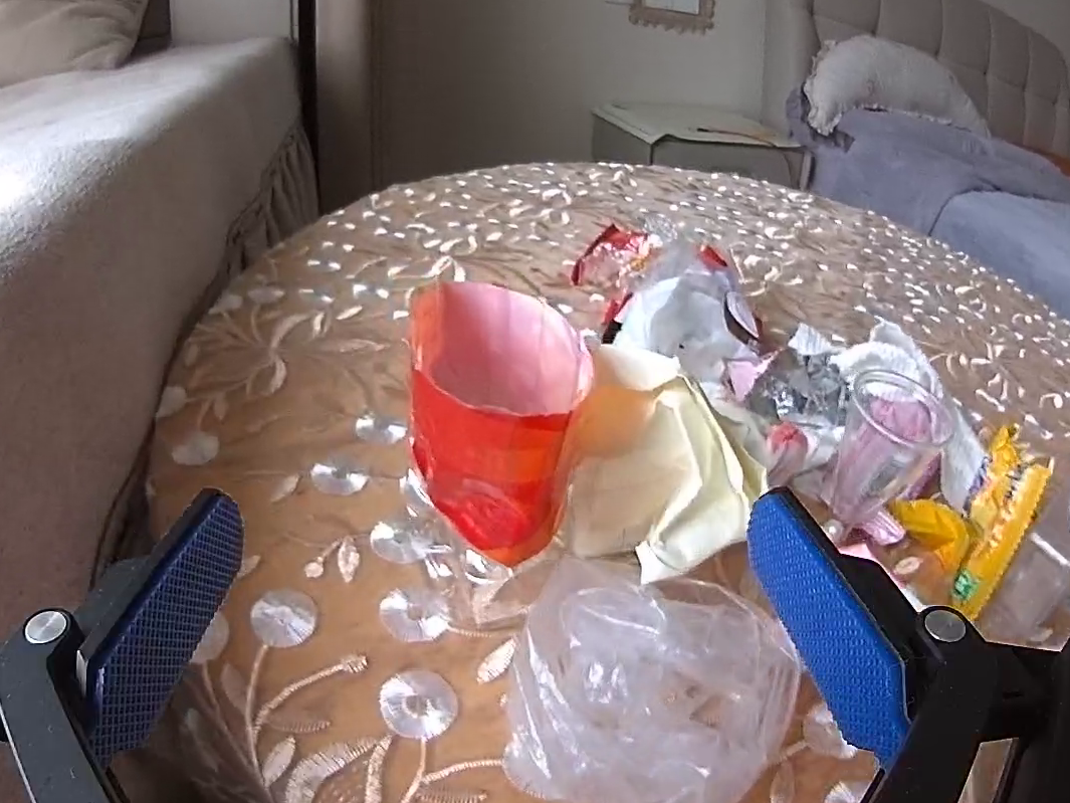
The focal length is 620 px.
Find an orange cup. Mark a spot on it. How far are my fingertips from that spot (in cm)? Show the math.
Where the fingertips would meet: at (491, 489), depth ≈ 13.1 cm
Orange cup: at (501, 370), depth ≈ 18.9 cm
Ahead = object depth − fingertip depth = 18.9 − 13.1 = 5.8 cm
Right of the fingertips ≈ 0.3 cm
Down from the fingertips ≈ -2.2 cm
Distance = √(ahead² + right² + down²) = √(5.8² + 0.3² + (-2.2)²) = 6.2 cm
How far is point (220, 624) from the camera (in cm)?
18.4
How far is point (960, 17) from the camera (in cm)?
153.7
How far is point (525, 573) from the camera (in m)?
0.22
